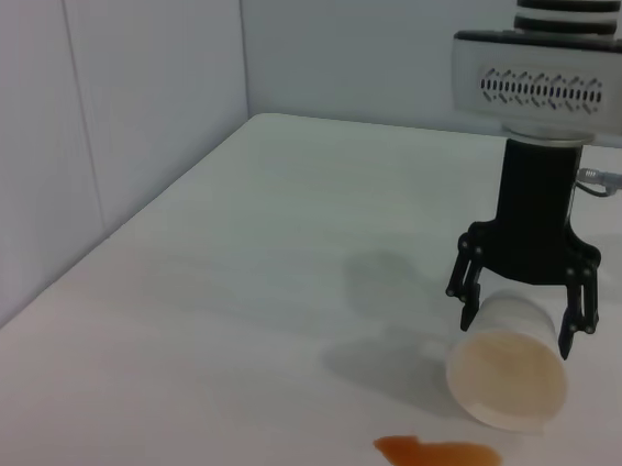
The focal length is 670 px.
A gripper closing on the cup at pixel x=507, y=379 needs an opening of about 0.068 metres.
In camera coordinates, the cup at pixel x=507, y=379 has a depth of 0.415 metres.
